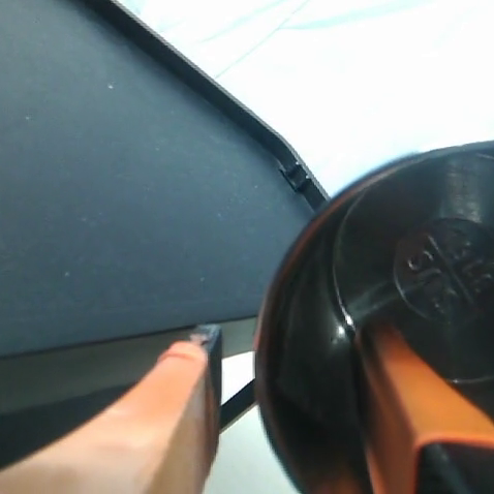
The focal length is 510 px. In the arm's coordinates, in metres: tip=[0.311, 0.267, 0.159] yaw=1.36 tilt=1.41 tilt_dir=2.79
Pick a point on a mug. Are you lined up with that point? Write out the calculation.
Mug: at (453, 267)
Where the gripper would land if lowered straight down: (293, 361)
Gap right in the image ≈ 0.022 m
Gap up in the image ≈ 0.019 m
Image right, in the arm's axes = (cos(yaw), sin(yaw)) = (cos(1.36), sin(1.36)) = (0.209, 0.978)
Image up, in the arm's axes = (-sin(yaw), cos(yaw)) = (-0.978, 0.209)
Move = gap right * image right + gap up * image up = 0.022 * (0.209, 0.978) + 0.019 * (-0.978, 0.209) = (-0.014, 0.025) m
New position = tip + move = (0.311, 0.267) + (-0.014, 0.025) = (0.297, 0.292) m
Length of the move = sqrt((-0.014)^2 + 0.025^2) = 0.029 m
Lined up (within 0.02 m)? 0.029 >= 0.02, so no
